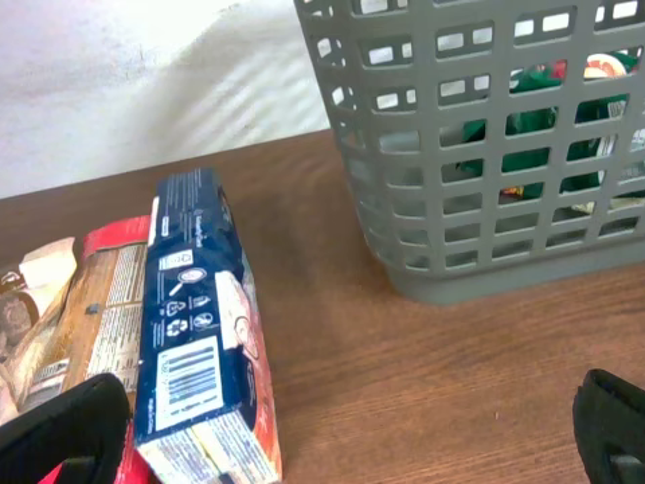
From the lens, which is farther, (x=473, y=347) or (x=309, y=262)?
(x=309, y=262)

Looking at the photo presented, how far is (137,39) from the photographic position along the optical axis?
524 millimetres

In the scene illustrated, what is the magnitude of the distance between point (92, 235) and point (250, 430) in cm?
29.3

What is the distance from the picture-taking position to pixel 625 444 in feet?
0.245

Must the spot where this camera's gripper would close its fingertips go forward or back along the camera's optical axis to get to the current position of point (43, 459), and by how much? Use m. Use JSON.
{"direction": "back", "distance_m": 0.023}

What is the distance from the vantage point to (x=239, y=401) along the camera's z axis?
0.204m

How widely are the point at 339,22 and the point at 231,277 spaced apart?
0.164 meters

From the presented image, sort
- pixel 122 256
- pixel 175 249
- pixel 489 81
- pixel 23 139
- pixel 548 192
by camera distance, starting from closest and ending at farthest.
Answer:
1. pixel 489 81
2. pixel 548 192
3. pixel 175 249
4. pixel 122 256
5. pixel 23 139

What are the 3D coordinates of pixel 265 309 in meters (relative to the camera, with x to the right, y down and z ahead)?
(-0.044, 0.053, 0.350)

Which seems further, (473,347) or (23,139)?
(23,139)

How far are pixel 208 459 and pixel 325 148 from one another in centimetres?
41.6

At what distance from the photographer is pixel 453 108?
0.654 ft

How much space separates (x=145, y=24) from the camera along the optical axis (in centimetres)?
51.7

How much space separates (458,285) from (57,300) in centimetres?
31.4

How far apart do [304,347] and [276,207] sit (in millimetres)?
194

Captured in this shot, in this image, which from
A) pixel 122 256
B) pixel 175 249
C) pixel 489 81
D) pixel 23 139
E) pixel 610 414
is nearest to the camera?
pixel 610 414

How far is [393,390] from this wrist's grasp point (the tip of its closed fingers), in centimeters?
18.7

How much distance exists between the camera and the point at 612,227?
0.882 feet

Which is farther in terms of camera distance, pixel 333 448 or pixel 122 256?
pixel 122 256

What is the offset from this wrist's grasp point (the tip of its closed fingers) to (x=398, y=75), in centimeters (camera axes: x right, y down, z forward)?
(2.5, -10.8, 9.7)

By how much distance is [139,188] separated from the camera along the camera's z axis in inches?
22.46

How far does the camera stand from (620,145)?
0.702 ft

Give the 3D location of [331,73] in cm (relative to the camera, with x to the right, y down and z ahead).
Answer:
(0.5, -8.2, 21.3)

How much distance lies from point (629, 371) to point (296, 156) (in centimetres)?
42.4

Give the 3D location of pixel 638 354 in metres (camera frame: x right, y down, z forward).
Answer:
(0.195, 0.069, 0.249)

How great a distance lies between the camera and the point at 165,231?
1.075 feet

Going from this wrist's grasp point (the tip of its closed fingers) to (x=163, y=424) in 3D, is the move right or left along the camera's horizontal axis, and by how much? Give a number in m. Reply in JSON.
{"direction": "left", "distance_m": 0.078}
